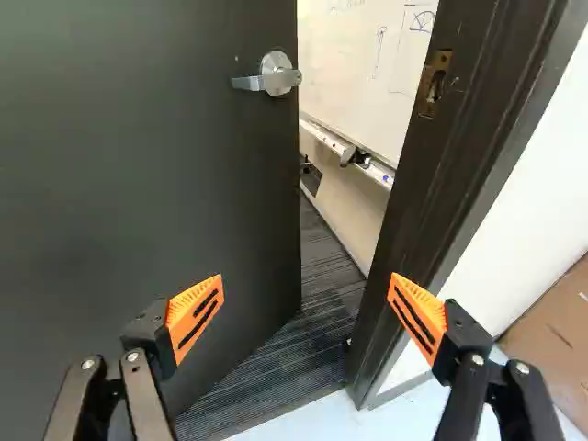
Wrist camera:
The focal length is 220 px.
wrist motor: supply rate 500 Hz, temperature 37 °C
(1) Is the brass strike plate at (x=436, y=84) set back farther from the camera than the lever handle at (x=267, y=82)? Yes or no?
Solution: No
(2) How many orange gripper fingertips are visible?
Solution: Two
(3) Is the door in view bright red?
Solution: No, the door is dark, close to black.
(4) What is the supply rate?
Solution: The supply rate is 500 Hz.
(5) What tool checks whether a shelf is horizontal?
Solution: A spirit level
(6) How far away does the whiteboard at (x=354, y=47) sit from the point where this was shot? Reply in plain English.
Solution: 0.871 m, roughly.
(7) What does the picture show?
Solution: A gripper with two orange fingertips faces a partly open dark door with a silver lever handle, and a whiteboard is visible in the room beyond.
